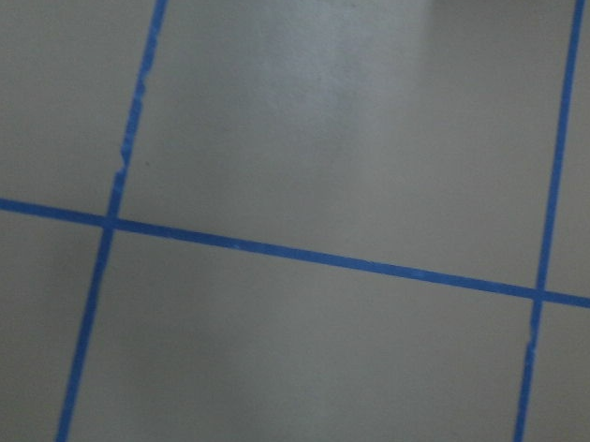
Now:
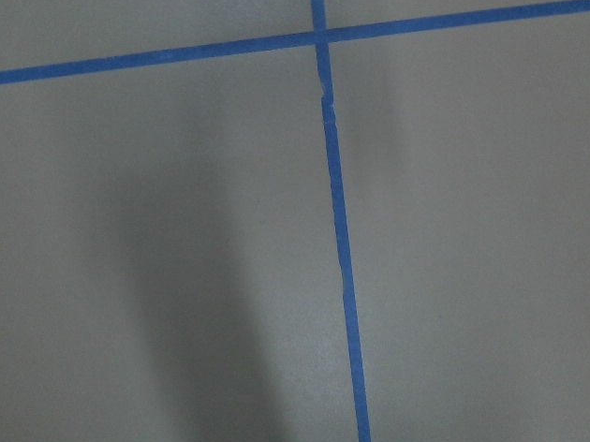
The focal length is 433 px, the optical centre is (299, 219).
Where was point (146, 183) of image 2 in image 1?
[371, 373]
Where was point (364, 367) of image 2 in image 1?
out of view
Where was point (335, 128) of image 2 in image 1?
[533, 369]
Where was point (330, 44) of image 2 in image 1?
[544, 302]
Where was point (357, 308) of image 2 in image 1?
out of view
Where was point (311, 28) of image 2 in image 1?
[533, 286]
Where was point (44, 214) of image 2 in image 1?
[275, 378]
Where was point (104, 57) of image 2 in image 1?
[369, 260]
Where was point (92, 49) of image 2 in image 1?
[361, 251]
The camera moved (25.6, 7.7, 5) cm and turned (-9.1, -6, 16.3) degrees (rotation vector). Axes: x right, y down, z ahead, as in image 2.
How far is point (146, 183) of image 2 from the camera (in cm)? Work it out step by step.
Same point in image 1: (371, 373)
Lens distortion: small
Without the rotation = (371, 373) rotated by (9.1, 6, -16.3) degrees = (445, 271)
Parallax in x = 445 - 146 = 299 px
Pixels from centre = 445 - 299 = 146 px
Depth = (focal length * move right - pixels from centre * move ahead) / parallax = (433 * 25.6 - 146 * 5) / 299 = (11084.8 - 730) / 299 = 10354.8 / 299 = 34.6 cm
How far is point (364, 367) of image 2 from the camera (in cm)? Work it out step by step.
Same point in image 1: out of view, so can't triangulate
Estimated depth: about 36.1 cm
